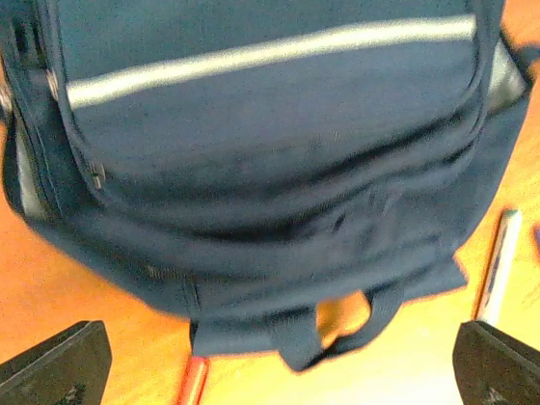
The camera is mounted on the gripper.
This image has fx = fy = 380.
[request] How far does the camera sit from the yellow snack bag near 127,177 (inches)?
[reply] Not in this picture.
